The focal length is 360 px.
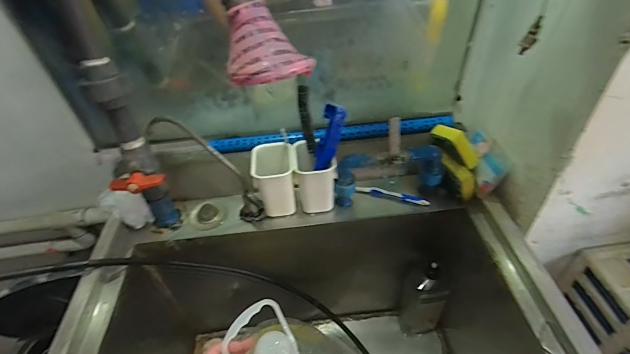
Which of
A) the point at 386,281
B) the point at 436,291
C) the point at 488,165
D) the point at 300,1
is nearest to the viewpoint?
the point at 488,165

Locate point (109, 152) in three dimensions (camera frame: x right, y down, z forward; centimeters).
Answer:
(-42.7, -5.0, 74.0)

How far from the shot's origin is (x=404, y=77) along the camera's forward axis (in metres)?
0.68

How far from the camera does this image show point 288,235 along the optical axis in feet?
2.42

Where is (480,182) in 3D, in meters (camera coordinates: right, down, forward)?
(0.304, 0.010, 0.652)

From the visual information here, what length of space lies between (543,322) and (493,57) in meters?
0.43

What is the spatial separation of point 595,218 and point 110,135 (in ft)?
2.98

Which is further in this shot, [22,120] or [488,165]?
[22,120]

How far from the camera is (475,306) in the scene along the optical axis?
2.838 feet

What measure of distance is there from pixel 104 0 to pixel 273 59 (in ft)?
1.67

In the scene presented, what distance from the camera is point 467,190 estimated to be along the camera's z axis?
64.1 centimetres

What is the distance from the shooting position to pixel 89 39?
22.51 inches

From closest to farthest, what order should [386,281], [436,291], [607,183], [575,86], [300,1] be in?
[575,86] → [607,183] → [436,291] → [386,281] → [300,1]

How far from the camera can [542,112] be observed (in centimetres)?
53.1

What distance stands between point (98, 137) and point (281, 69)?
0.60 metres

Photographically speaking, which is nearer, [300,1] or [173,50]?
[173,50]

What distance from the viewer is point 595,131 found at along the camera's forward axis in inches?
18.12

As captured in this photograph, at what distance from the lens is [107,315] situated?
55.7 centimetres

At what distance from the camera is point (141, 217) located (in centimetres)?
66.1

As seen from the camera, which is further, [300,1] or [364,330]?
[300,1]

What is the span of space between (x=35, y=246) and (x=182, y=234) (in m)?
0.50

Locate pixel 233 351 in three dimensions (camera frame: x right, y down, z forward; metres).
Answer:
(-0.107, 0.230, 0.468)

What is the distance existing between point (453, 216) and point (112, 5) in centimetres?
71.1
